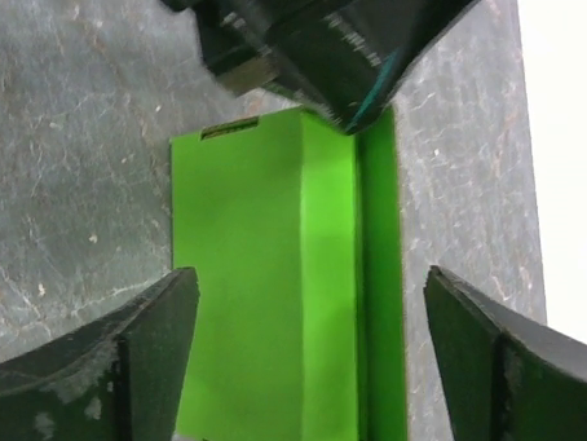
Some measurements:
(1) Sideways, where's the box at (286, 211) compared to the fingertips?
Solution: 0.008 m left
